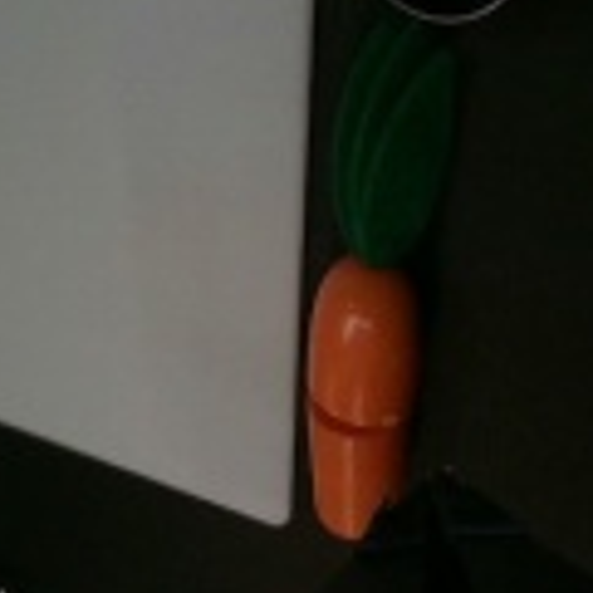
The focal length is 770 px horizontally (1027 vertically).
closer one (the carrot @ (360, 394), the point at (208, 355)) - The carrot @ (360, 394).
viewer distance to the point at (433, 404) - 26.0 cm.
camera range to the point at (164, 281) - 27.7 cm.
